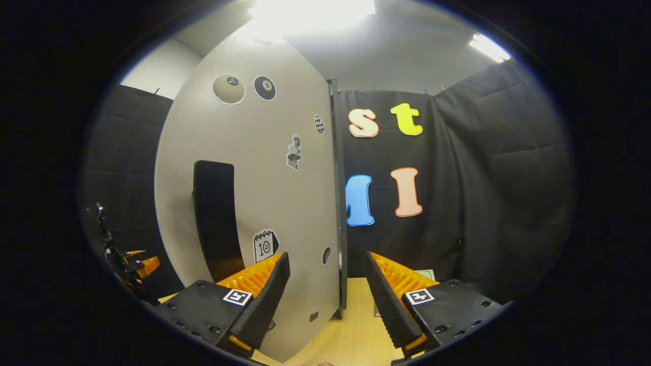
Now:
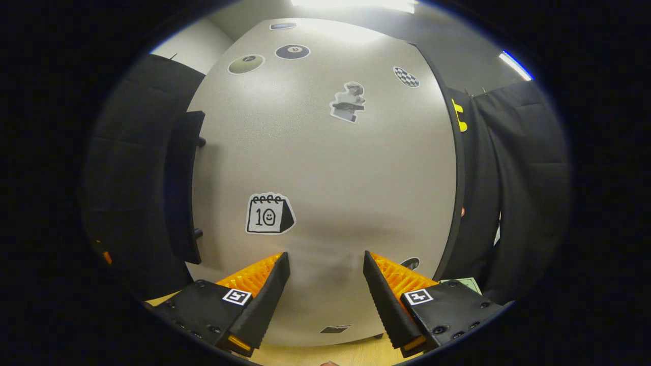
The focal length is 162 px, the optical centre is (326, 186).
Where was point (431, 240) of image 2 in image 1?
[328, 238]
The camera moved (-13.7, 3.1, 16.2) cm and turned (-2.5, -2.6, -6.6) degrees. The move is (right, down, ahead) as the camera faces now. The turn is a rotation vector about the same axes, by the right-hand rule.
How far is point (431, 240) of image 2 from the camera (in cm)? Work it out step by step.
Same point in image 1: (328, 238)
Lens distortion: too large to triangulate
Depth by eye ≈ 18.0 cm
